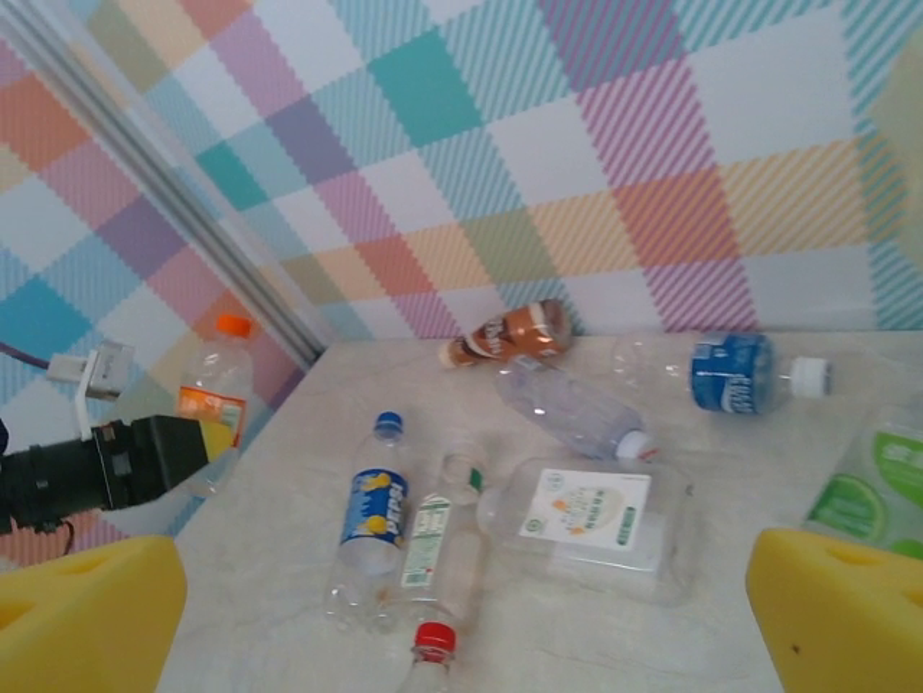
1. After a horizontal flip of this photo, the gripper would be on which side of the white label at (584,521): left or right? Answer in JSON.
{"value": "right"}
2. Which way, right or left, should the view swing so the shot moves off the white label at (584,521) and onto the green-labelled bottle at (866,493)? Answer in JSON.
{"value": "right"}
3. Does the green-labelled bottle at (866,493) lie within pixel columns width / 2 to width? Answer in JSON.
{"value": "yes"}
